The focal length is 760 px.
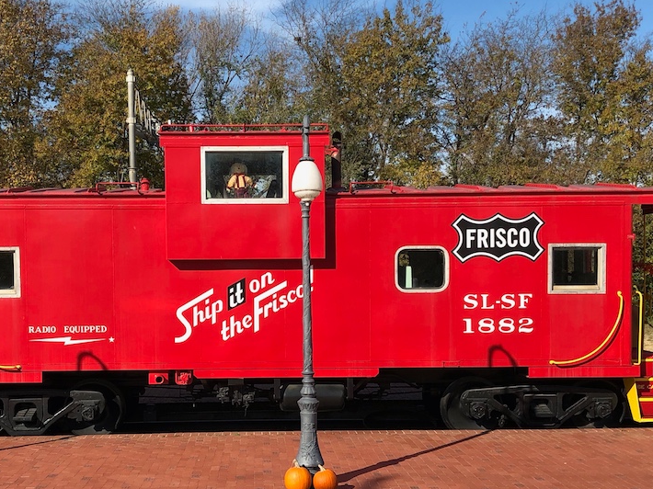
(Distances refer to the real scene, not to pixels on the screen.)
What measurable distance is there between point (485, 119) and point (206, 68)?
40.5 feet

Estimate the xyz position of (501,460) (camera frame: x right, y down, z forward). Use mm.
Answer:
(2165, 2690, 9431)

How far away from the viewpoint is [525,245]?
35.8ft

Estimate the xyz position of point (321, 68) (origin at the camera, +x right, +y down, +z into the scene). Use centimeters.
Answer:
(-25, -690, 3059)

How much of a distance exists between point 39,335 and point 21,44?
1541 cm

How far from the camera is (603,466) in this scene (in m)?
9.27

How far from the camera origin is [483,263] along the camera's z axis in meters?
10.8

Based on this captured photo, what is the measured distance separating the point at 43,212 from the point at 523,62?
2759cm

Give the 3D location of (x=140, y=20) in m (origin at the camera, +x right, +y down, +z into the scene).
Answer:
(-7.54, -9.01, 30.89)

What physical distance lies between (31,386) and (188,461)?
2956 mm

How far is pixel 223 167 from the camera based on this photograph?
1027 centimetres

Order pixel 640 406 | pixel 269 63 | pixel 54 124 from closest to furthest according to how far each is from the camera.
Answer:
pixel 640 406
pixel 54 124
pixel 269 63

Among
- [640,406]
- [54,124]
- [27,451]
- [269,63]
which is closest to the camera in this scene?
[27,451]

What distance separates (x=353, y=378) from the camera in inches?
432

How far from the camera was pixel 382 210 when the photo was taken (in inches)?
422

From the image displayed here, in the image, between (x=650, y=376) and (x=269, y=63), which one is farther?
(x=269, y=63)

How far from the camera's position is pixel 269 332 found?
1048 centimetres

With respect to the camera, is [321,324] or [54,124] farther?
[54,124]

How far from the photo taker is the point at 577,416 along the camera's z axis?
11.5m

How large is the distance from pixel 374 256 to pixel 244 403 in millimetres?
2817

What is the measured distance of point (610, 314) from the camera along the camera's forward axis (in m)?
11.0

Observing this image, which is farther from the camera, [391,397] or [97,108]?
[97,108]

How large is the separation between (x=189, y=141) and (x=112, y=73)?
56.7 feet
